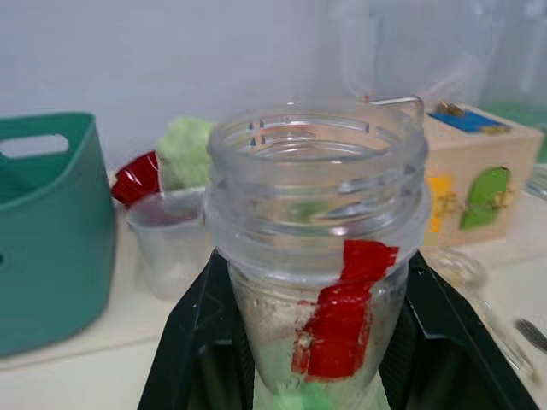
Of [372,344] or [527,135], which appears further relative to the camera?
[527,135]

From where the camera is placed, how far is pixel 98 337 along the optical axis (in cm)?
31.0

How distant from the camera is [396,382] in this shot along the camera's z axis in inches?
2.59

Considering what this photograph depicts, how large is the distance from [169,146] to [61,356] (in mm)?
288

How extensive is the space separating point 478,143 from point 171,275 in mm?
331

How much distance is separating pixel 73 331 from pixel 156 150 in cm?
26.6

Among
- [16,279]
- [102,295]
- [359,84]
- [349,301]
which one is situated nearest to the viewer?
[349,301]

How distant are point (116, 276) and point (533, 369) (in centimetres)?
39.8

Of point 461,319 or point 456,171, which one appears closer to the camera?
point 461,319

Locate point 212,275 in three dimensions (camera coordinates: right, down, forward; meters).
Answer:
(-0.012, 0.015, 0.070)

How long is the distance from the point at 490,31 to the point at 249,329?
0.515 meters

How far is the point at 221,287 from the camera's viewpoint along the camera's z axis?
0.219 feet

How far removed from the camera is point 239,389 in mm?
63

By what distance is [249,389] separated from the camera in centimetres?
6.7

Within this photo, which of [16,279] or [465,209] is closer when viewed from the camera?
[16,279]

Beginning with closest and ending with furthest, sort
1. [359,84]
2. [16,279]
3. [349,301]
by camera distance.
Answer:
[349,301] → [16,279] → [359,84]

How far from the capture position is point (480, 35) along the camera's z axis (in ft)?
1.363

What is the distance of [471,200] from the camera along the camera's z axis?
14.26 inches

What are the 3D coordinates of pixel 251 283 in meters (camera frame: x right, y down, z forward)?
(-0.004, 0.014, 0.061)

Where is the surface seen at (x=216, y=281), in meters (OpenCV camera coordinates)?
(-0.011, 0.016, 0.068)

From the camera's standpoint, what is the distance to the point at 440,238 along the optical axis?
383 millimetres

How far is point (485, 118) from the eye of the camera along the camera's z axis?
37.4 centimetres

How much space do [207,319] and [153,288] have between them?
30.3 cm
